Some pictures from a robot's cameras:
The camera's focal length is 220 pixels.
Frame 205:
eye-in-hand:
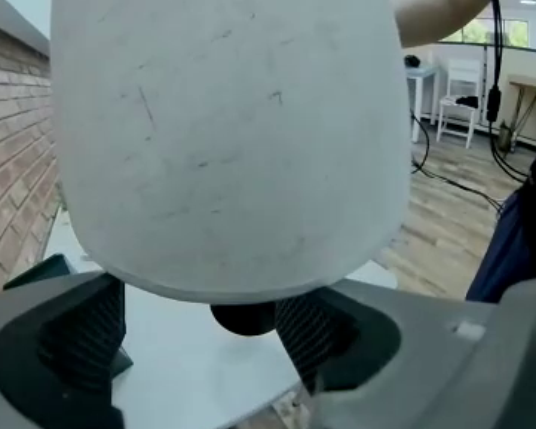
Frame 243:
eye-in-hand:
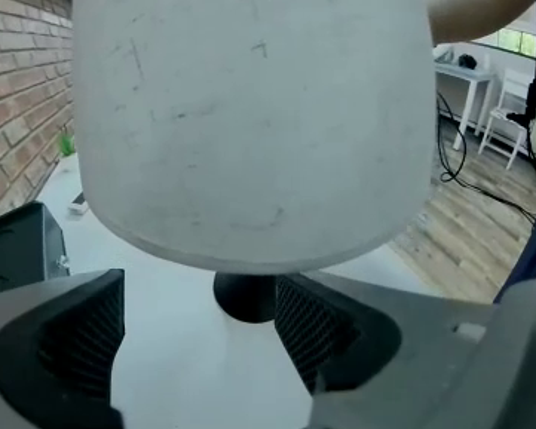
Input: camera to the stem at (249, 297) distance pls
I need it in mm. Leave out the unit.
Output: 258
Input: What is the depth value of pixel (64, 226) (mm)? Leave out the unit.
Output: 315
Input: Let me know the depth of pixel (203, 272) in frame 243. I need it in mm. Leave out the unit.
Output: 291
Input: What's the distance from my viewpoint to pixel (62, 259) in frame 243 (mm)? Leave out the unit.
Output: 237
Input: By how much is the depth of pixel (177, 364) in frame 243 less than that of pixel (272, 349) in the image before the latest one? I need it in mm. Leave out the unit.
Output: 95
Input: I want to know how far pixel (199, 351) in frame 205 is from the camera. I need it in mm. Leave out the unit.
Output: 299
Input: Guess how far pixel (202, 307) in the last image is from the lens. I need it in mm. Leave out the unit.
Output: 257
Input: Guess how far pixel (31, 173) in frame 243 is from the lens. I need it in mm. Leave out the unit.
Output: 363
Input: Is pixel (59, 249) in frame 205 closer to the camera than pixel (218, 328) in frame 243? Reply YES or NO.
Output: NO
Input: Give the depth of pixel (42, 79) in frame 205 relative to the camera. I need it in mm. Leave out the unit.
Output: 647
